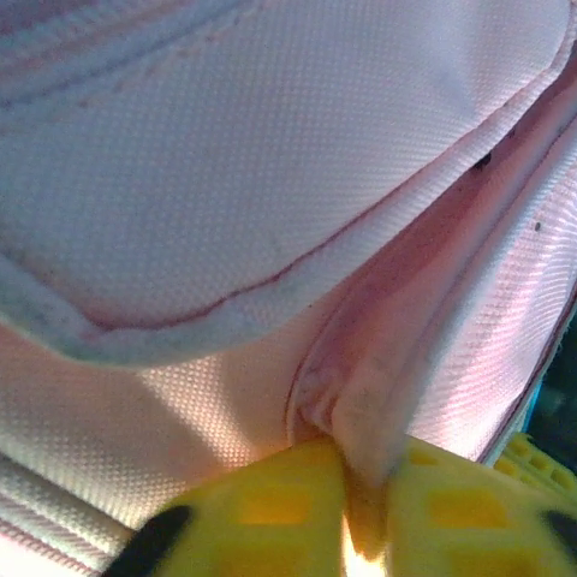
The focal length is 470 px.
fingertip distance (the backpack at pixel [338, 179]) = 6 cm.
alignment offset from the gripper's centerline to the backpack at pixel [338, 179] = Left: 1 cm and up: 5 cm.
